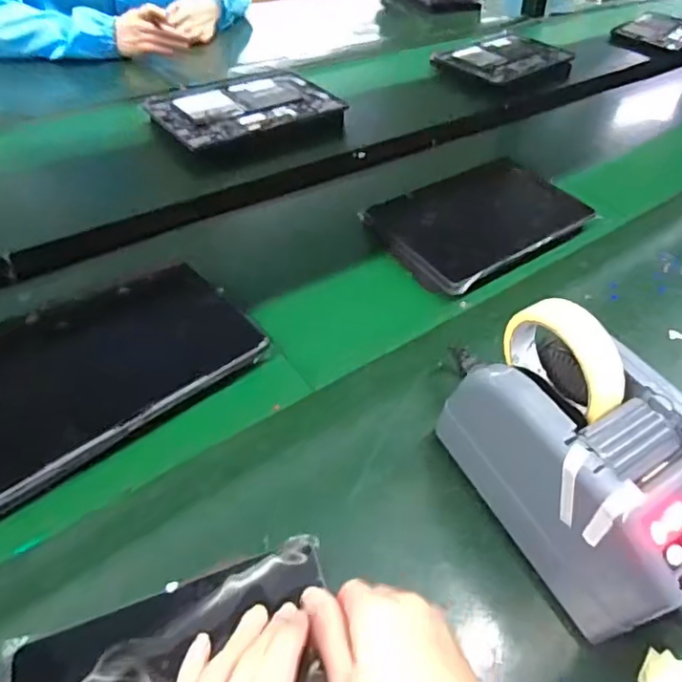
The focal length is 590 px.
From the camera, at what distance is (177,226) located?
0.757 meters

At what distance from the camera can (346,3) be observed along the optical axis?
159.2 centimetres

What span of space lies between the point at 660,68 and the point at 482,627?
49.03 inches

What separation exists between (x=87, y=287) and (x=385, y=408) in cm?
39.1

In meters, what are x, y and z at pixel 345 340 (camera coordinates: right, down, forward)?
(0.010, -0.003, 0.589)

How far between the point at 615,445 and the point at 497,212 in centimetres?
39.5

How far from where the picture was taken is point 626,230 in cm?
69.6

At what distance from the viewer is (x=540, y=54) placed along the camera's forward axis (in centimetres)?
107.3

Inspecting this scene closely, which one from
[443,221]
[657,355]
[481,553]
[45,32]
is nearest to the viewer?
[481,553]

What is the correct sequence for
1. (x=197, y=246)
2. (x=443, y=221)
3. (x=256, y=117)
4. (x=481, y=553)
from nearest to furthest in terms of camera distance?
1. (x=481, y=553)
2. (x=443, y=221)
3. (x=197, y=246)
4. (x=256, y=117)

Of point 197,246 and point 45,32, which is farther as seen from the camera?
point 45,32

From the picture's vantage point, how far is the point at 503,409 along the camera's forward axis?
1.312 ft

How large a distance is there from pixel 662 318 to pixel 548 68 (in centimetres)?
64.8

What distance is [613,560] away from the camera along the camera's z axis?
1.118 ft

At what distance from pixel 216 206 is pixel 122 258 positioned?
0.414ft

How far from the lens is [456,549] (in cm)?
45.4

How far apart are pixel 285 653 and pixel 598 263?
0.540 meters

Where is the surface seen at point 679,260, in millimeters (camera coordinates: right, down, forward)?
(429, -101, 673)

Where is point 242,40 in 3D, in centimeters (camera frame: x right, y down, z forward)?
(-19.4, -62.4, 121.7)

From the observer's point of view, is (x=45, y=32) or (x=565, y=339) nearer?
(x=565, y=339)

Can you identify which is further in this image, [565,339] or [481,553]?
[481,553]

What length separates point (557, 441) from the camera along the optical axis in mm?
354

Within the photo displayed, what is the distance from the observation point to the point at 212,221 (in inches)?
30.62
